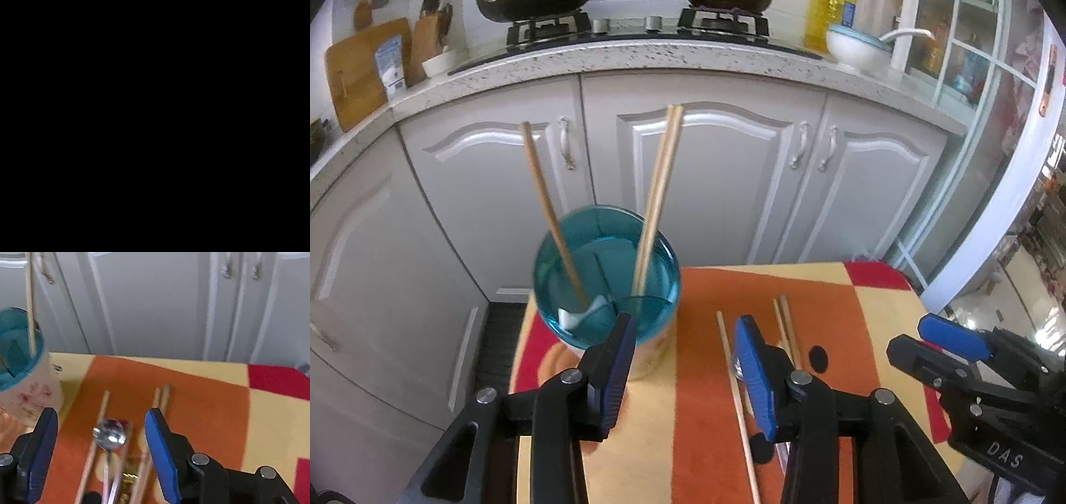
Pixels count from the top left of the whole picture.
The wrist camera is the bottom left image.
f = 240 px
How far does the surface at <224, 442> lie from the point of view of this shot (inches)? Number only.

11.6

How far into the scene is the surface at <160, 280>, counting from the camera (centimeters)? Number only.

52.4

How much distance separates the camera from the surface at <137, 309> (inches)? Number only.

23.6

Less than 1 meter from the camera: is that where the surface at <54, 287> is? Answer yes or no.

yes

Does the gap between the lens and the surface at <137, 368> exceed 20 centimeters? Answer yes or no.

yes

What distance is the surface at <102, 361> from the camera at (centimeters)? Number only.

39.1

